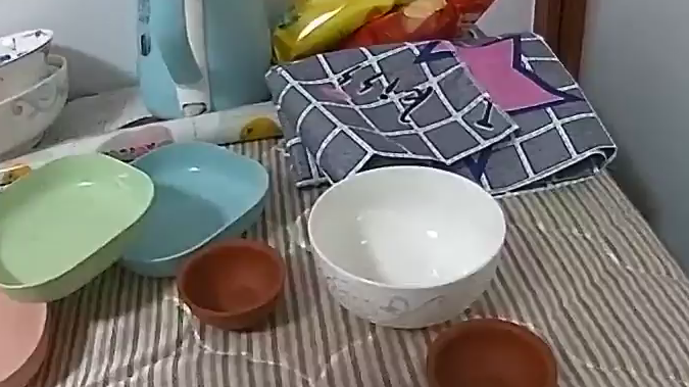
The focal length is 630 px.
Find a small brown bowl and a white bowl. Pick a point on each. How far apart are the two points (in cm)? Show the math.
Small brown bowl: at (492, 375), depth ≈ 35.4 cm
White bowl: at (406, 241), depth ≈ 43.2 cm
Gap across the image ≈ 9.1 cm
Depth gap = 43.2 − 35.4 = 7.8 cm
Distance = √(gap across the image² + depth gap²) = √(9.1² + 7.8²) = 12.0 cm
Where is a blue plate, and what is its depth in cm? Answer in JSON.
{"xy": [208, 190], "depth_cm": 50.3}
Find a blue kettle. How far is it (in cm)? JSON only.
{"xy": [202, 19], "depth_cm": 53.5}
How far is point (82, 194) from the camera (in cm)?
44.4
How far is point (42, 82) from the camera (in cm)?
52.6
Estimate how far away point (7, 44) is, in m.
0.604
